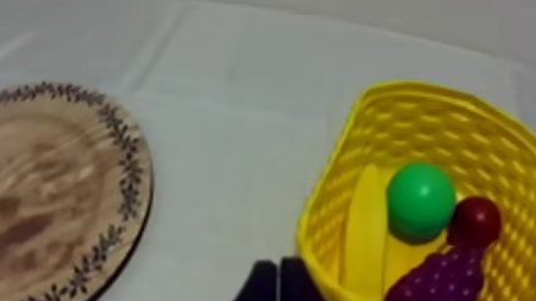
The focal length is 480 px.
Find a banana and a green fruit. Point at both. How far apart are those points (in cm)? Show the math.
Banana: at (366, 235), depth ≈ 35.4 cm
Green fruit: at (419, 201), depth ≈ 37.4 cm
Difference in the image plane ≈ 5.2 cm
Depth difference = 37.4 - 35.4 = 2.0 cm
Distance = √(difference in the image plane² + depth difference²) = √(5.2² + 2.0²) = 5.6 cm
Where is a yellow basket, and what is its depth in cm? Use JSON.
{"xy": [430, 107], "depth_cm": 39.3}
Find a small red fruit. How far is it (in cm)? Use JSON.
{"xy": [475, 222], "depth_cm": 37.6}
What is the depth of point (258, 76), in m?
0.515
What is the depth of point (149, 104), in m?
0.476
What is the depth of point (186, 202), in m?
0.408
